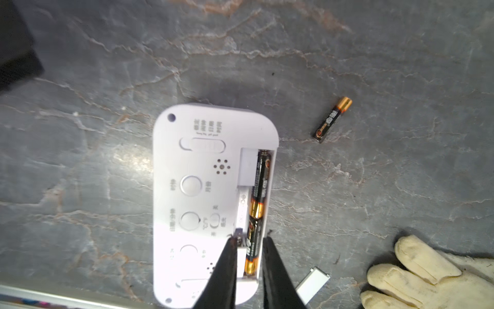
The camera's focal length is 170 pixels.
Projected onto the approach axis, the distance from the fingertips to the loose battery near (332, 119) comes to 8.6 cm.
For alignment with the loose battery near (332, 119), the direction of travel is right.
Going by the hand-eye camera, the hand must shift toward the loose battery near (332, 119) up.
